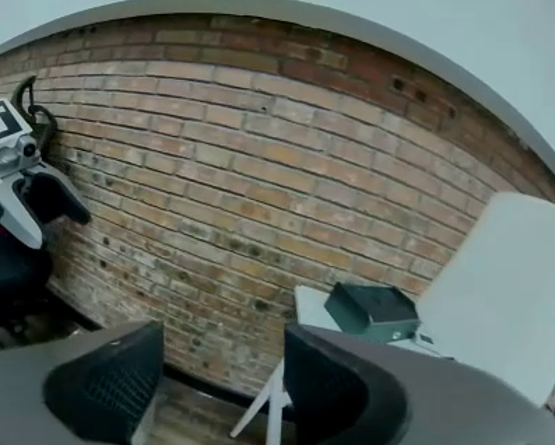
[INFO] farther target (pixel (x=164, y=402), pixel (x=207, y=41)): pixel (x=164, y=402)
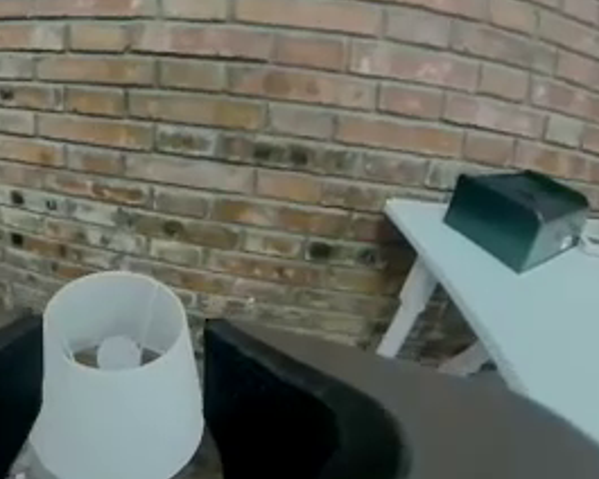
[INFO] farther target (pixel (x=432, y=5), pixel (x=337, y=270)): pixel (x=337, y=270)
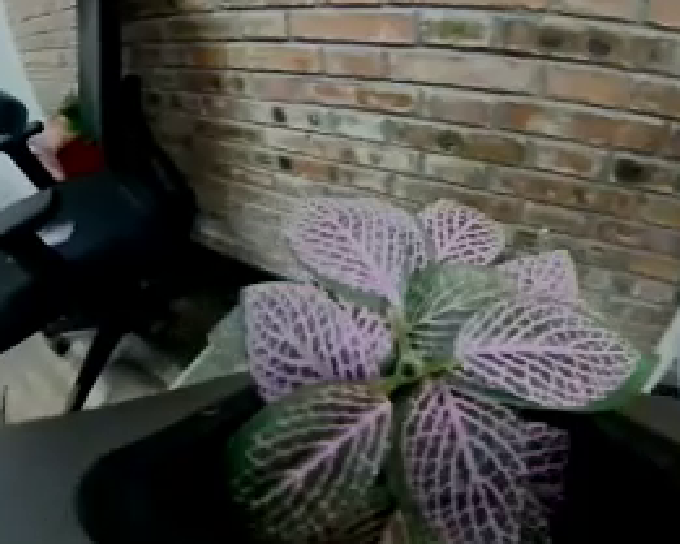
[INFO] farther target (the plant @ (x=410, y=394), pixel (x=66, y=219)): pixel (x=66, y=219)
